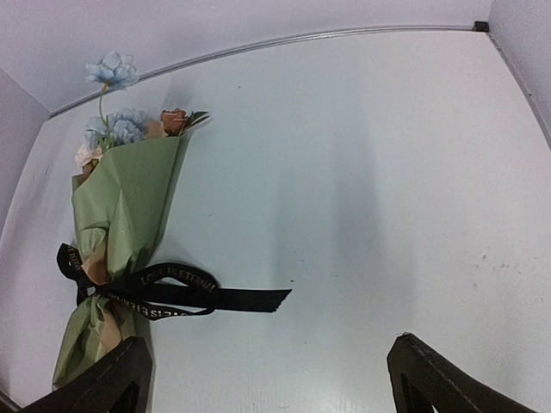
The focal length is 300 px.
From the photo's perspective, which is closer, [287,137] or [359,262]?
[359,262]

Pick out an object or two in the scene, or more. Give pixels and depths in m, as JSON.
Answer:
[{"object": "ribbon", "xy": [172, 288], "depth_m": 0.337}]

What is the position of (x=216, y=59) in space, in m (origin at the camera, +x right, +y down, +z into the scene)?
(-0.102, -0.284, 0.519)

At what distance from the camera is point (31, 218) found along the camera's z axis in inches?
19.87

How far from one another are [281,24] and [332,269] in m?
0.458

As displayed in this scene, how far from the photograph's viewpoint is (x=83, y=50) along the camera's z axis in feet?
1.706

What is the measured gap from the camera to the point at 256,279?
1.077 ft

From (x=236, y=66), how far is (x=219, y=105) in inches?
3.77

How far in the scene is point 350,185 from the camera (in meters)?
0.344

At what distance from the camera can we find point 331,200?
0.343m

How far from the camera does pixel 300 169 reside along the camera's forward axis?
37.1cm

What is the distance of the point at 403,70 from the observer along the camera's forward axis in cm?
39.5

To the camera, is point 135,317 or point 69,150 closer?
point 135,317

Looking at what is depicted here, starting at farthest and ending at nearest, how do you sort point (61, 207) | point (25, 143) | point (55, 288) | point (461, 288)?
1. point (25, 143)
2. point (61, 207)
3. point (55, 288)
4. point (461, 288)

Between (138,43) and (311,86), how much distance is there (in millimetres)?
393

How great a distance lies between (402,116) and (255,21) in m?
0.334

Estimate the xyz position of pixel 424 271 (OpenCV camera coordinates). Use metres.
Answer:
(0.165, 0.068, 0.281)

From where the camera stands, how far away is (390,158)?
343mm
